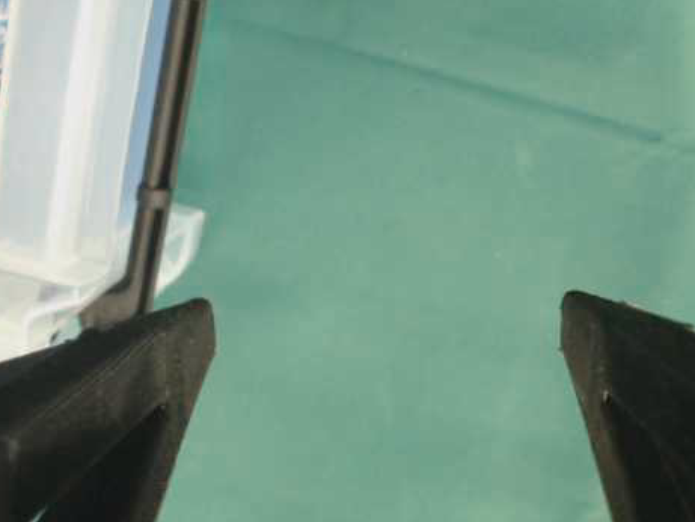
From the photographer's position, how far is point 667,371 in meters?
0.114

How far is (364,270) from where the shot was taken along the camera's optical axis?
1.281 feet

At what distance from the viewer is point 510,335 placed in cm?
38.8

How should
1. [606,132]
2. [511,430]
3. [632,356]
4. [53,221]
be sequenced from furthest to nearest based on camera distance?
[511,430]
[606,132]
[53,221]
[632,356]

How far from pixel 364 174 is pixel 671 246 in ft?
0.396

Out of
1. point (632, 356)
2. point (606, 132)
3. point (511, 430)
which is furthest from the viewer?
point (511, 430)

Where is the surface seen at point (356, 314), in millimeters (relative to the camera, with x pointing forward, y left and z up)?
(396, -4, -22)

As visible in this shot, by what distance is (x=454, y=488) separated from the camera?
1.343 feet

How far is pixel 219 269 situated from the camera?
39.9 centimetres

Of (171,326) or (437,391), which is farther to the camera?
(437,391)

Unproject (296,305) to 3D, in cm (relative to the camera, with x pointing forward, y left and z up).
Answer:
(39.8, 2.1, -1.8)

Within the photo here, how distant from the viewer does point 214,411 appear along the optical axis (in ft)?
1.366

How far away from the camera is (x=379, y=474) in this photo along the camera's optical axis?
0.413m

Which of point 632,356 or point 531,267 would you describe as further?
point 531,267

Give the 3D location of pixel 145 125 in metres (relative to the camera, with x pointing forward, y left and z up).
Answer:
(0.277, 0.056, 0.038)

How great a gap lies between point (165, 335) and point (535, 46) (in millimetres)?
254

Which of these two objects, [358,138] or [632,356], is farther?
[358,138]

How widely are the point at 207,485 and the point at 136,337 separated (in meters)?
0.309

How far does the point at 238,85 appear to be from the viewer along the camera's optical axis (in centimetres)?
37.8

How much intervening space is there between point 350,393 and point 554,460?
88 mm

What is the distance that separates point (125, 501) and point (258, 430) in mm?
291

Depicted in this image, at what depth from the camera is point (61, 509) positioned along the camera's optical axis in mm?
125

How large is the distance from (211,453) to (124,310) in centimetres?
14.5
